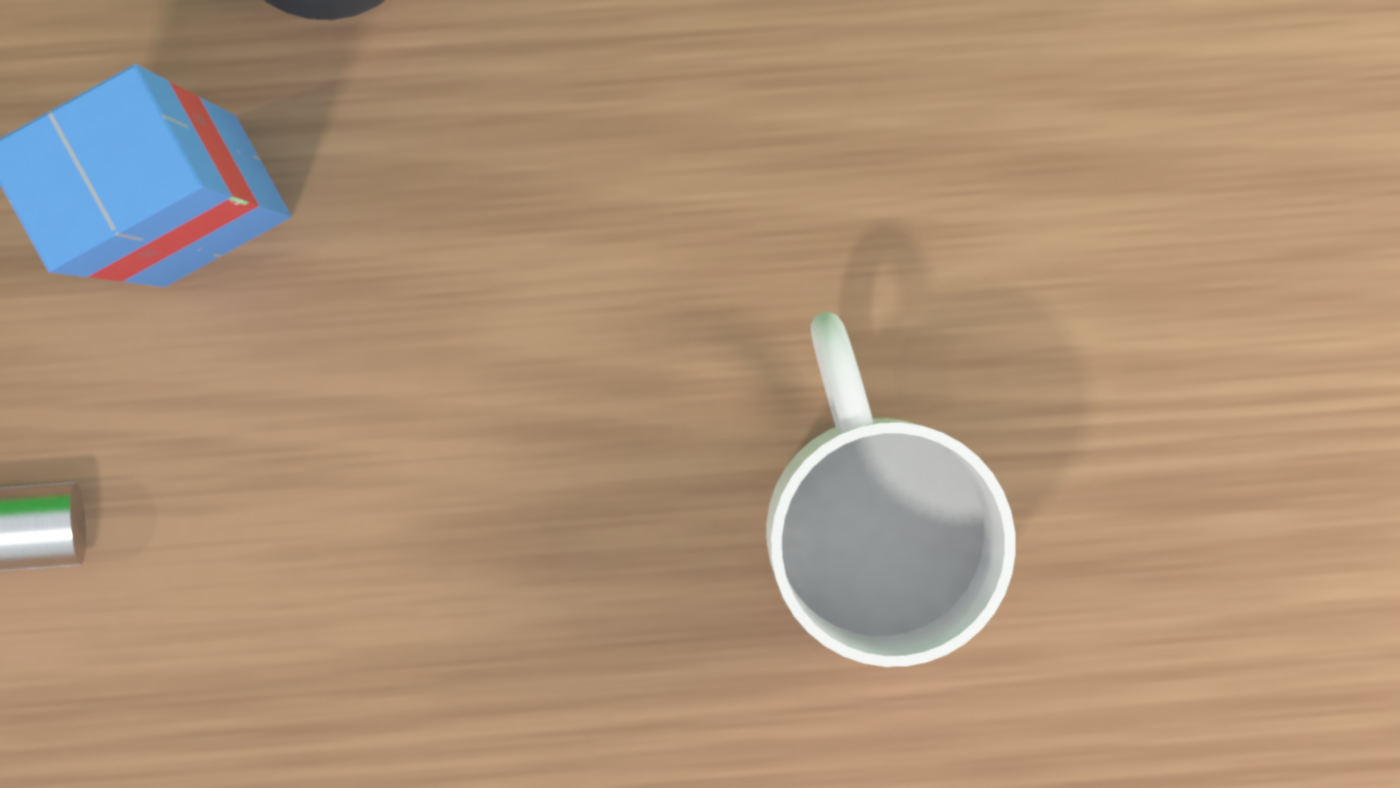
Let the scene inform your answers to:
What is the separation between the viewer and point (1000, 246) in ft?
3.686

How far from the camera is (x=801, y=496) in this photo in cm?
112.0

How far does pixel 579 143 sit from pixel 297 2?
107mm

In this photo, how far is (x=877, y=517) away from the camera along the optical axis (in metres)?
1.120

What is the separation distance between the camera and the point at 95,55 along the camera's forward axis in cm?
112.3

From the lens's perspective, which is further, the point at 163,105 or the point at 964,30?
the point at 964,30

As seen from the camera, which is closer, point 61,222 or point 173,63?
point 61,222

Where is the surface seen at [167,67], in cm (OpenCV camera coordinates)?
(-17.4, -10.6, 112.3)

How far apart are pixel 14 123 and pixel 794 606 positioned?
305mm

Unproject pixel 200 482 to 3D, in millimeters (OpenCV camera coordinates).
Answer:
(-163, 29, 1124)

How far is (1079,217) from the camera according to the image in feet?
3.686

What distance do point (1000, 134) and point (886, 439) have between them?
0.106 m

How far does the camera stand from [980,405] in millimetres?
1124

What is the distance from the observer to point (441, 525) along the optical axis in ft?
3.689

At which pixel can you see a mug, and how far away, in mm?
(886, 528), 1120 mm

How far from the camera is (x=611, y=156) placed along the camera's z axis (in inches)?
44.22

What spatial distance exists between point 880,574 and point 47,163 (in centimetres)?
32.9
